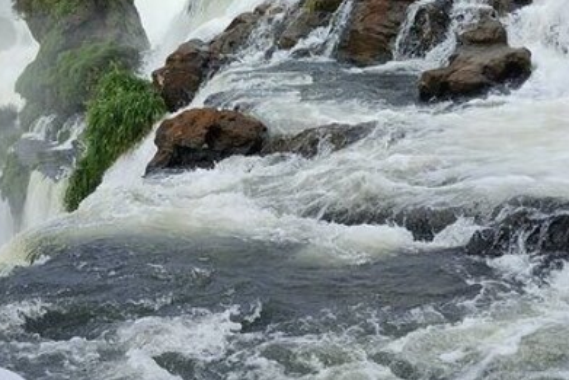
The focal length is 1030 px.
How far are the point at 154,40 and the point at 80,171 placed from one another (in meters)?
9.15

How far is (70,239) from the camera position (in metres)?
8.78

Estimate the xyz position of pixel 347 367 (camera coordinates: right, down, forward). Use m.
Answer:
(0.36, 1.01, 5.83)

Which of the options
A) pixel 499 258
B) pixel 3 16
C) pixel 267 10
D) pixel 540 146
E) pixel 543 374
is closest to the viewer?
pixel 543 374

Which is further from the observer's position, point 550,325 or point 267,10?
point 267,10

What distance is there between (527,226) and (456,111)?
9.78 feet

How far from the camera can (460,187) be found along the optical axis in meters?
8.05

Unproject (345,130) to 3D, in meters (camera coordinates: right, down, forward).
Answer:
(0.56, -0.55, 9.68)

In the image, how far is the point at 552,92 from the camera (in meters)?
10.3

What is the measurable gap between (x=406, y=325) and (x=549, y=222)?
1.50 meters

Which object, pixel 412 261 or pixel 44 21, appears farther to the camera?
pixel 44 21

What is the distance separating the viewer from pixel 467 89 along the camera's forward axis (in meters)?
10.5

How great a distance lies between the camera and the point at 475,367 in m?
5.74

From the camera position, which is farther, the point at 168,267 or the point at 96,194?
the point at 96,194

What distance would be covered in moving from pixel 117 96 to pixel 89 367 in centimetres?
675

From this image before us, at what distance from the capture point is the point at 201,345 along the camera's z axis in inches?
252

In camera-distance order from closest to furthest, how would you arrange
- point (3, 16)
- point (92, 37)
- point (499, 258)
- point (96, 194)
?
point (499, 258)
point (96, 194)
point (92, 37)
point (3, 16)

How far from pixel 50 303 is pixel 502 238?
3273 mm

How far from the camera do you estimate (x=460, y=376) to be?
5.65 meters

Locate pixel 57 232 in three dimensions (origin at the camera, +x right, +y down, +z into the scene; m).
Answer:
(-2.03, 0.37, 9.09)

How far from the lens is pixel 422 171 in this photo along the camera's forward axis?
8545 millimetres

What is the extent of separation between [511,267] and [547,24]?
16.6 ft

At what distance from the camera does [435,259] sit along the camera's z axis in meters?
7.24
